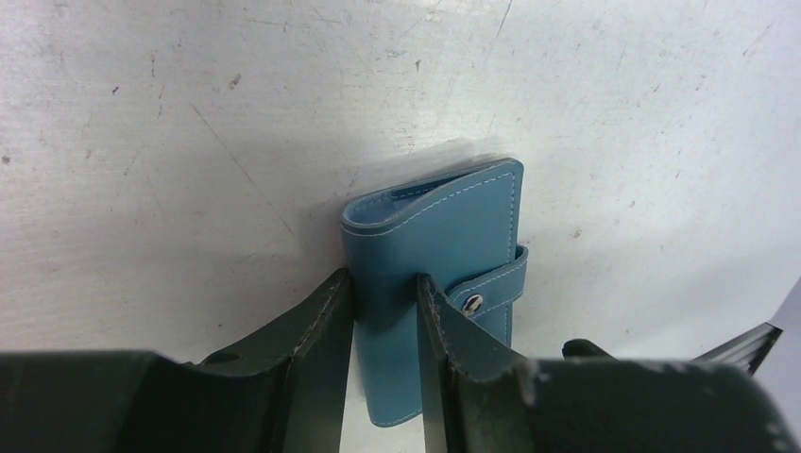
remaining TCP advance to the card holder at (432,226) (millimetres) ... 7
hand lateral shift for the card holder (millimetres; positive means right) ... 16
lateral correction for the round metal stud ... right
